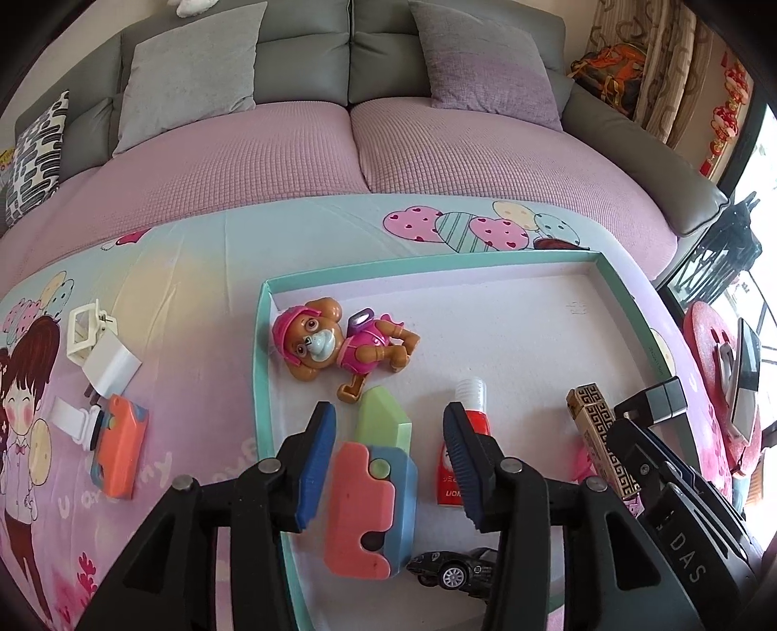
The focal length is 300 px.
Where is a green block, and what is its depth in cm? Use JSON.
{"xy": [384, 422], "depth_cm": 15.1}
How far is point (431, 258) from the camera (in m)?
0.198
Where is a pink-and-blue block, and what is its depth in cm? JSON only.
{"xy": [369, 509], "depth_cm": 12.3}
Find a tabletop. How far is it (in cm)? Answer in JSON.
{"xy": [194, 272], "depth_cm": 21.7}
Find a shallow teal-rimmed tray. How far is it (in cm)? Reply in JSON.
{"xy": [265, 368], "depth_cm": 15.9}
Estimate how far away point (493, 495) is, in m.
0.069
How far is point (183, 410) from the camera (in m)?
0.159
